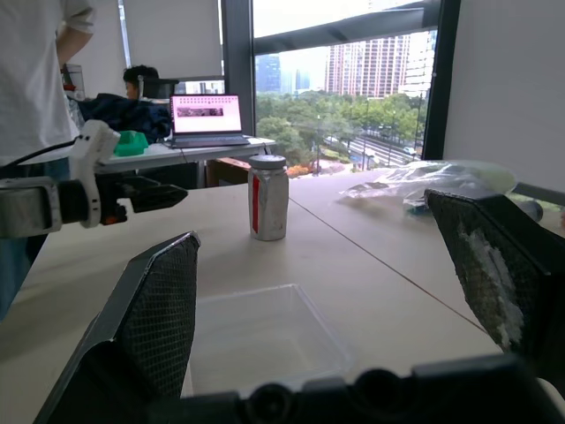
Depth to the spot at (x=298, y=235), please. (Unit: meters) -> Its depth is about 0.489 meters.
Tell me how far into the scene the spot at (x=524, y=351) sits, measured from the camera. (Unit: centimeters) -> Looks like 6.4 centimeters.
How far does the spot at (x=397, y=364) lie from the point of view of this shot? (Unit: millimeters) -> The spot at (x=397, y=364) sits about 257 millimeters away.
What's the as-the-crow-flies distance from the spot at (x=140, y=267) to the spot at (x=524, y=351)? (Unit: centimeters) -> That's roughly 7.8 centimeters.
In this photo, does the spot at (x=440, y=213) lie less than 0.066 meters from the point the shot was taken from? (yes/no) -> No
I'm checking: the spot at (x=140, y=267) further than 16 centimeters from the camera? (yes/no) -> No
